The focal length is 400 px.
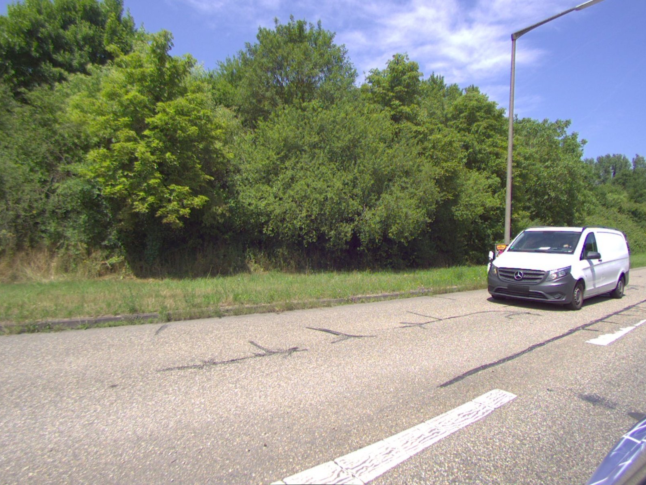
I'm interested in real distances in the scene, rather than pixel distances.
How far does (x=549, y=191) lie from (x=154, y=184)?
31.4m

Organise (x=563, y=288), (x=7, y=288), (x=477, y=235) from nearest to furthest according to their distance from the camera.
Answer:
(x=563, y=288), (x=7, y=288), (x=477, y=235)

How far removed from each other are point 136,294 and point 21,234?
23.2 ft

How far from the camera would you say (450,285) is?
11.3 metres

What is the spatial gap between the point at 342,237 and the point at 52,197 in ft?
33.5

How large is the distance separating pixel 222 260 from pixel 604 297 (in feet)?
37.9

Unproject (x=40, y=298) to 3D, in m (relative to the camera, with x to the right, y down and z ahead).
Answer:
(-5.24, 0.99, 7.32)

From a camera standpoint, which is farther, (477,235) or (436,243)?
(477,235)

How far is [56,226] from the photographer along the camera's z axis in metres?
12.0

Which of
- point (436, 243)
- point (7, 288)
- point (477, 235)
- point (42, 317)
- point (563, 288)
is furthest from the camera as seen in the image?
point (477, 235)

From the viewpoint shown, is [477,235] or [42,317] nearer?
[42,317]

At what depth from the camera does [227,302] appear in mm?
7680

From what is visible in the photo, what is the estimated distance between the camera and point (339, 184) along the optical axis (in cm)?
1354

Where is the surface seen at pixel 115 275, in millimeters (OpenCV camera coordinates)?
(-6462, 992, 12367)

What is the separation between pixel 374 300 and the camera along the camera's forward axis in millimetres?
9340

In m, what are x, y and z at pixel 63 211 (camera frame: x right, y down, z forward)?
(-9.68, -1.11, 14.75)

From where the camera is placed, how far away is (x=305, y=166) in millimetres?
14336

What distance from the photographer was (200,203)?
1378cm

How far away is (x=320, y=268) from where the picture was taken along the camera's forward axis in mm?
16486

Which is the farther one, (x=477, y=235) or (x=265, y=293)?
(x=477, y=235)

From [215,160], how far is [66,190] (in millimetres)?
5388

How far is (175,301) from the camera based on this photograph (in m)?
7.39

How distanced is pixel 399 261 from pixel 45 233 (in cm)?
1346
